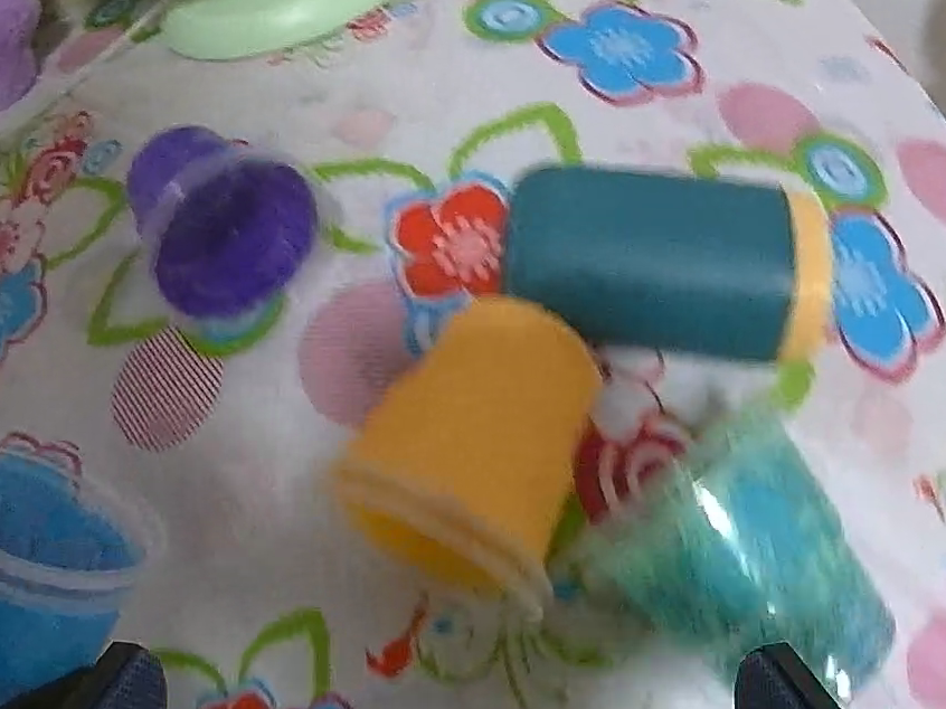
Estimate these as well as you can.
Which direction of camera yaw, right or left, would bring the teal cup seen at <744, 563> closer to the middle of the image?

right

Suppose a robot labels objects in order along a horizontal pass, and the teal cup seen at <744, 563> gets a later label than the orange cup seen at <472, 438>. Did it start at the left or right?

left

